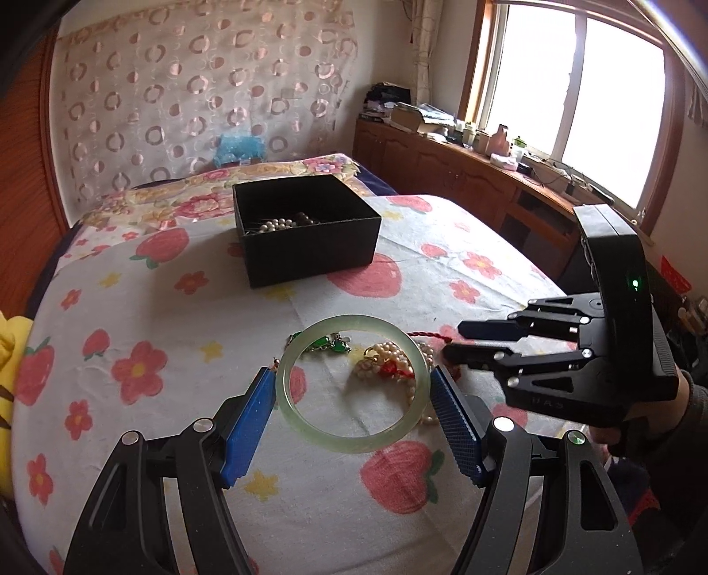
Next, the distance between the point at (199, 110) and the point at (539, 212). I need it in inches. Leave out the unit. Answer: 86.4
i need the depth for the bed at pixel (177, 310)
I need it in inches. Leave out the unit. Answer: 8.1
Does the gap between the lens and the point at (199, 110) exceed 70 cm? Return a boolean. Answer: True
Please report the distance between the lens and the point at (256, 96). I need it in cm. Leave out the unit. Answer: 146.5
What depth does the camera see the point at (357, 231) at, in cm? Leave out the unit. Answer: 24.4
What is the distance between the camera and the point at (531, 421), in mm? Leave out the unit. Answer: 169
